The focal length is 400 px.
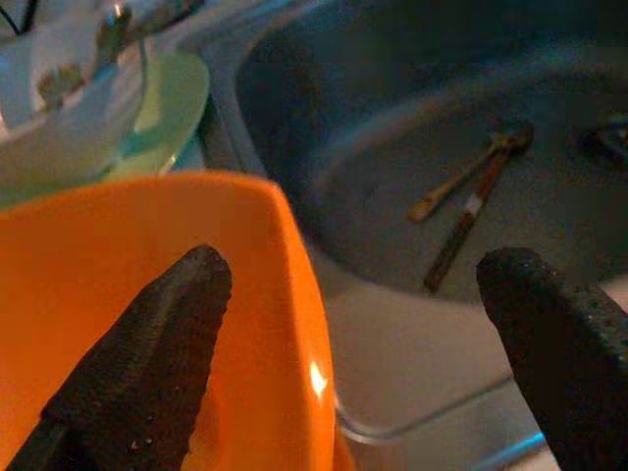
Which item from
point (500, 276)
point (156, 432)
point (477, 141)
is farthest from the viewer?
point (477, 141)

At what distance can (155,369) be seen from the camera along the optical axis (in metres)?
0.06

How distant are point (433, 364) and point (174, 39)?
40.6cm

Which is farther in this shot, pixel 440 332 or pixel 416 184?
pixel 416 184

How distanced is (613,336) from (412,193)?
0.39 metres

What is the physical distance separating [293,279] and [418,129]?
42.5cm

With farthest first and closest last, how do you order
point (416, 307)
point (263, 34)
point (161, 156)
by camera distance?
point (263, 34), point (161, 156), point (416, 307)

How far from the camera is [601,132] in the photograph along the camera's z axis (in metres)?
0.43

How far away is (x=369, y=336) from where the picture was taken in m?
0.17

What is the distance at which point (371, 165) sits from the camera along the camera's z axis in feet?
1.54

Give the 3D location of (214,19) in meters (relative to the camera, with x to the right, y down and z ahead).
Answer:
(-0.104, -0.228, 0.413)

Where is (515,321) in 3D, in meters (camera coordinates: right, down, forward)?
(0.044, 0.018, 0.087)

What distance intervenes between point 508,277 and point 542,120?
0.46m

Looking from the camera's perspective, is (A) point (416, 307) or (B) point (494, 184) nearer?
(A) point (416, 307)

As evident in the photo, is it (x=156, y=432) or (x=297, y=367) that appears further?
(x=297, y=367)

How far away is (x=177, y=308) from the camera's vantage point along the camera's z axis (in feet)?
0.24

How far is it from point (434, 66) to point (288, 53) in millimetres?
185

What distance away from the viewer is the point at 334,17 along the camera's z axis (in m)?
0.39

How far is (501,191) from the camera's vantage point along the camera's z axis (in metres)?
0.42

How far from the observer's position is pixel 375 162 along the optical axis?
0.47 meters

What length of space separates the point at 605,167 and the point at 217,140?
39.0 cm

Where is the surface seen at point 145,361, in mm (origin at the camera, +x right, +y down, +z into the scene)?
(-26, 19, 62)

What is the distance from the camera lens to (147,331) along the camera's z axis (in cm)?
6.6
